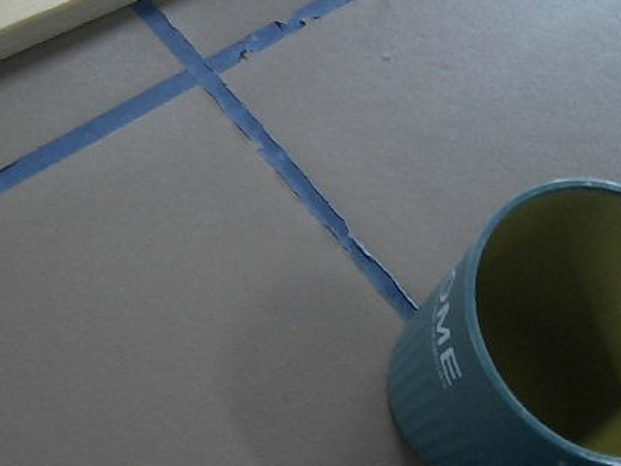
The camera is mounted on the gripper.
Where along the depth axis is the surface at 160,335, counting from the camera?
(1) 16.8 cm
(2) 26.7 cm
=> (2) 26.7 cm
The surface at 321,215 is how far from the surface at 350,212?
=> 1.3 cm
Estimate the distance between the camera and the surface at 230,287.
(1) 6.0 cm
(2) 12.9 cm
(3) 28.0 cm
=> (3) 28.0 cm
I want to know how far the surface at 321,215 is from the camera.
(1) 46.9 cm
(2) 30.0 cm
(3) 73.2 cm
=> (2) 30.0 cm
